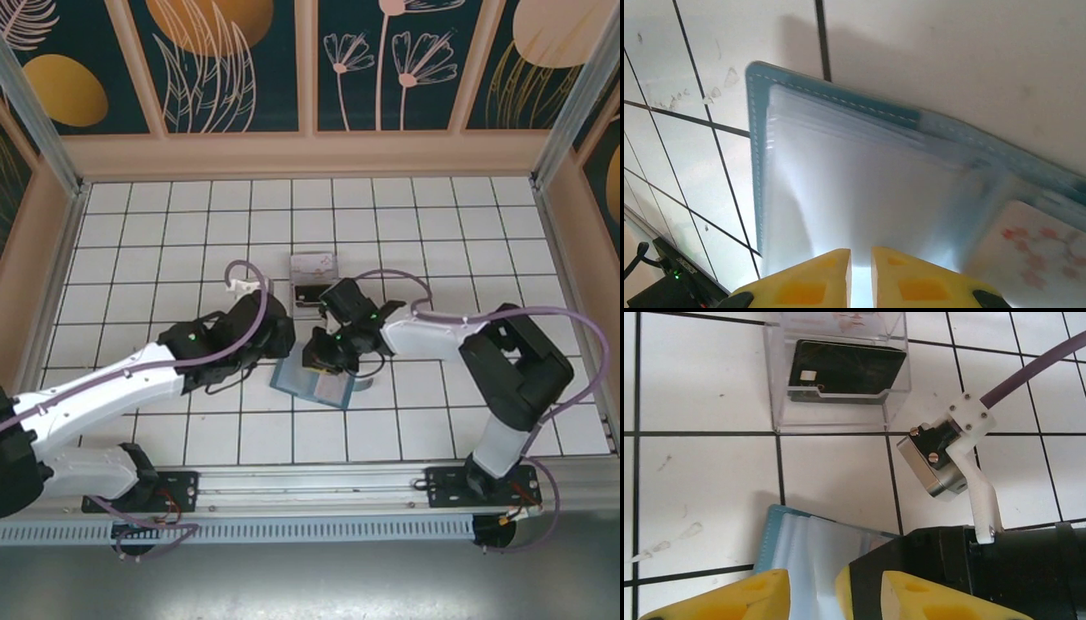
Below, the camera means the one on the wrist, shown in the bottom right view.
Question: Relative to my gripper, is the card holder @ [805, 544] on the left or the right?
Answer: Left

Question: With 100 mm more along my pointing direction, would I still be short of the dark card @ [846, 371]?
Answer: Yes

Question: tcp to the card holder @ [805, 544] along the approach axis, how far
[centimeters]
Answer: Around 12.0 cm

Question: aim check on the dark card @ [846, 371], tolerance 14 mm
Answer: No

